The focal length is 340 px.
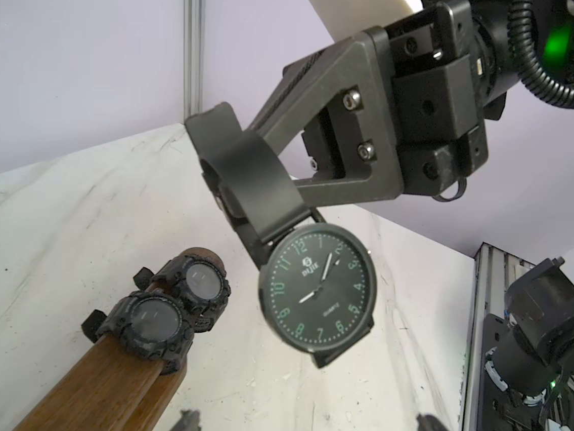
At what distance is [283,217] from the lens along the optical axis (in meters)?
0.118

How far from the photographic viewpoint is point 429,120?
0.142 metres

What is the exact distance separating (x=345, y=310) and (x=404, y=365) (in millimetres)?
336

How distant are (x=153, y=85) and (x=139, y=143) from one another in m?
0.134

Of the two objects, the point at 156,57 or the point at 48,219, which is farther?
the point at 156,57

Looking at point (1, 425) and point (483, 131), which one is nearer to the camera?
point (483, 131)

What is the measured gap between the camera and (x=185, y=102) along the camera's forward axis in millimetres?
864

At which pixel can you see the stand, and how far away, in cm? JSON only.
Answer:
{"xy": [44, 425], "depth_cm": 21.1}

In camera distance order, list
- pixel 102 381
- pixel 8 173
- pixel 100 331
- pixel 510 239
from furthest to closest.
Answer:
pixel 510 239, pixel 8 173, pixel 100 331, pixel 102 381

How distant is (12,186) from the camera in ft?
1.766

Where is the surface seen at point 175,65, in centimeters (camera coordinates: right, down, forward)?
(-24.2, -30.7, 80.3)

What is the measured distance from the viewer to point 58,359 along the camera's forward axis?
1.105 feet

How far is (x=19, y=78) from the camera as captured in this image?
0.559 m

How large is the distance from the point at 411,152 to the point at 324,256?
0.215 feet

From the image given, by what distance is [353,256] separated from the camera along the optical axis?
0.119 m

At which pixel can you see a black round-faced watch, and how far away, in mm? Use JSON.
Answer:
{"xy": [315, 289], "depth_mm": 114}

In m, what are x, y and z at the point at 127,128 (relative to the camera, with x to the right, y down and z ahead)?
(-0.328, -0.164, 0.751)

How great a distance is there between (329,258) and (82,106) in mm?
684

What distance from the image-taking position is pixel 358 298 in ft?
0.384
